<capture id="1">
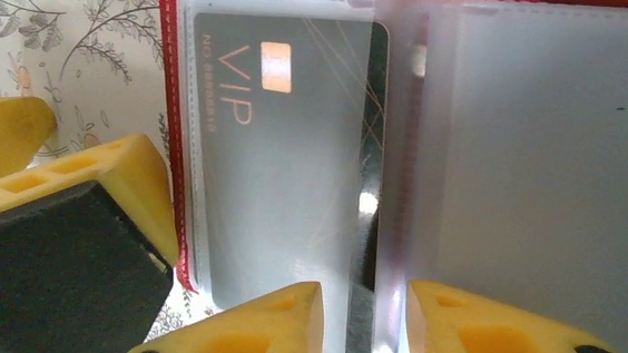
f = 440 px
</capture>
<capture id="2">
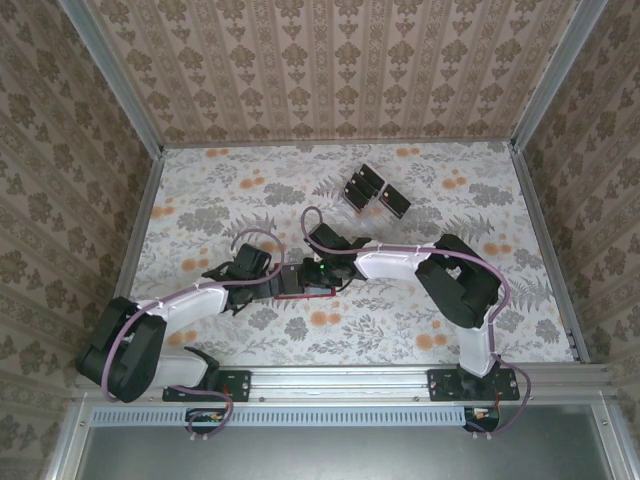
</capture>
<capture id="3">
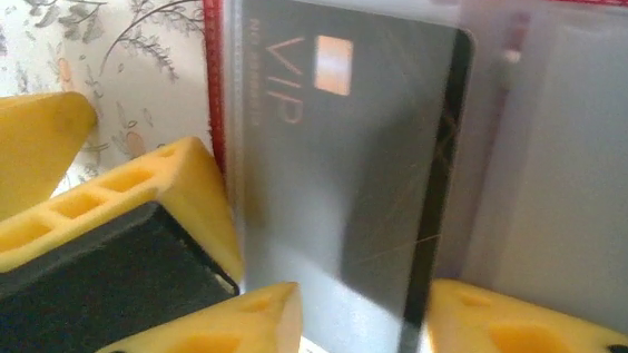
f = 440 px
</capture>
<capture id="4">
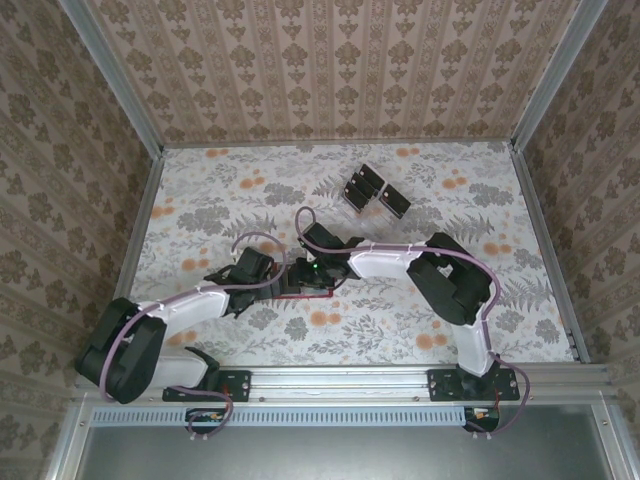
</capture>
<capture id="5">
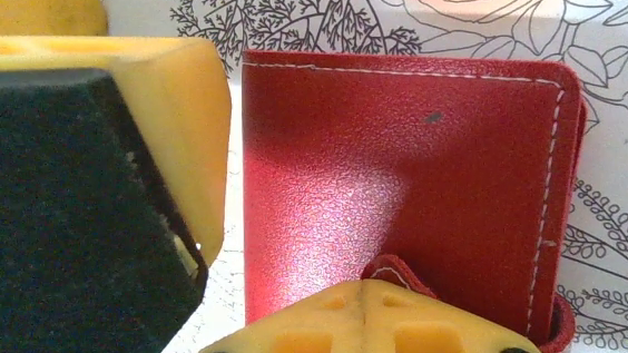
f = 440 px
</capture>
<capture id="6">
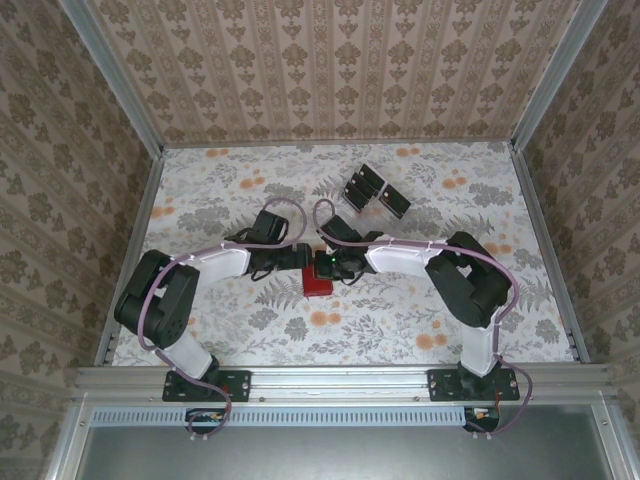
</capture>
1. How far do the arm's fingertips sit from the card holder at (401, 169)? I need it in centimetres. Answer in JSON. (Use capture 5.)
{"result_cm": 3.1}
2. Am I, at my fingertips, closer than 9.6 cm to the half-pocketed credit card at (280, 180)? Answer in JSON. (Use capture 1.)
{"result": true}
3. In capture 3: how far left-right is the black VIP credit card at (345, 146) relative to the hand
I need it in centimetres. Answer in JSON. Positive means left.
{"left_cm": 0.4}
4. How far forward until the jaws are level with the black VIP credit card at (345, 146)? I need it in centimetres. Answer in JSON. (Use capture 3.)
{"result_cm": 1.1}
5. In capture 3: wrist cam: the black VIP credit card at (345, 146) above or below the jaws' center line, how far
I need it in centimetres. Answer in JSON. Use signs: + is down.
{"down_cm": -3.1}
